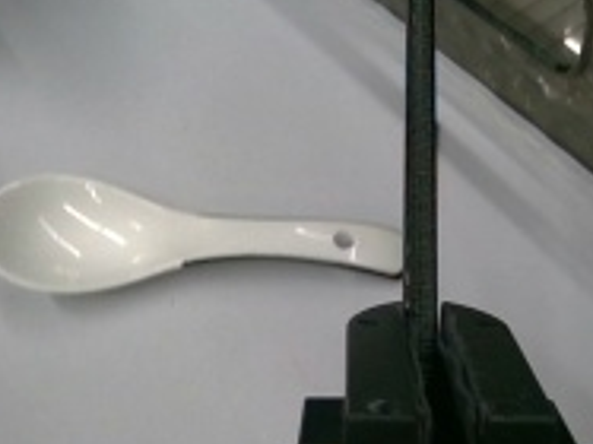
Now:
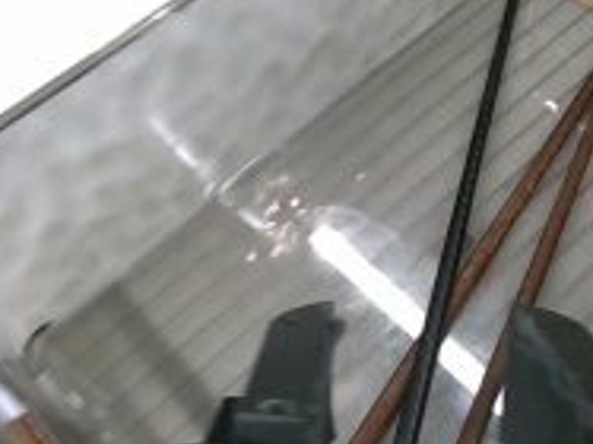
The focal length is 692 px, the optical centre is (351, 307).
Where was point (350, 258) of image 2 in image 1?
out of view
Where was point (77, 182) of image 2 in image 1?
out of view
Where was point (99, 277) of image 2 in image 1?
out of view
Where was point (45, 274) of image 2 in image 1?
out of view
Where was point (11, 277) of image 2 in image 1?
out of view
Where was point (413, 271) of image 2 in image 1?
out of view
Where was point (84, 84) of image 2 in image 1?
out of view
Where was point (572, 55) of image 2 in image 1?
out of view
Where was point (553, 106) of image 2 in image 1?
out of view
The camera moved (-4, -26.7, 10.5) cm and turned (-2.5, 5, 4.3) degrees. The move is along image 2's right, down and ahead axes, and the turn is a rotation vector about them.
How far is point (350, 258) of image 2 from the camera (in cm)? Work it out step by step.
Match in image 1: out of view, so can't triangulate
Depth ≈ 22.9 cm
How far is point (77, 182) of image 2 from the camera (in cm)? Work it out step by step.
Match in image 1: out of view, so can't triangulate
Depth ≈ 19.5 cm
